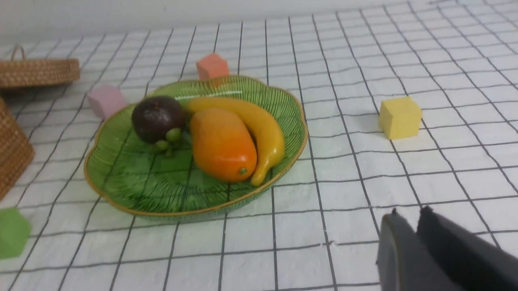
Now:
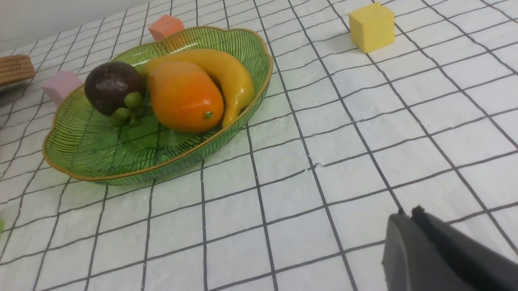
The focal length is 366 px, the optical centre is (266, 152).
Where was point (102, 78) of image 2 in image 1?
[151, 110]
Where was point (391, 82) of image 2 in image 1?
[409, 176]
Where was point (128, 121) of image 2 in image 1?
[164, 152]
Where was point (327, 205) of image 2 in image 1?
[336, 285]
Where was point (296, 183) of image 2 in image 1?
[311, 256]
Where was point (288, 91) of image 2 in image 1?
[314, 159]
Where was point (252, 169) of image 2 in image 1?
[272, 231]
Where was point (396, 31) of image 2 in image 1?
[421, 125]
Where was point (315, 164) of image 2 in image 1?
[330, 241]
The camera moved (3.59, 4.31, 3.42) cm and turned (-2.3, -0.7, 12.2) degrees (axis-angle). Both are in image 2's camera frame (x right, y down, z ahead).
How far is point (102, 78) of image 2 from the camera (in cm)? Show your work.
Same point in image 1: (151, 110)
Lens distortion: small
Corrected for the turn = (151, 110) rotated by (2.3, 0.7, -12.2) degrees = (148, 120)
Disparity in x = 148 - 102 = 46 px
Pixels from centre = 148 - 266 = -118 px
Depth = (focal length * move right - pixels from centre * move ahead) / disparity = (366 * 3.59 - (-118) * 3.42) / 46 = (1313.94 - (-403.56)) / 46 = 1717.5 / 46 = 37.3 cm
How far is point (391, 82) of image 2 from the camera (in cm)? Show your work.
Same point in image 1: (409, 176)
Lens distortion: small
Corrected for the turn = (409, 176) rotated by (2.3, 0.7, -12.2) degrees = (414, 130)
Disparity in y = 130 - 82 = 48 px
Pixels from centre = 130 - 152 = -22 px
Depth = (focal length * move down - pixels from centre * move ahead) / disparity = (366 * 4.31 - (-22) * 3.42) / 48 = (1577.46 - (-75.24)) / 48 = 1652.7 / 48 = 34.4 cm
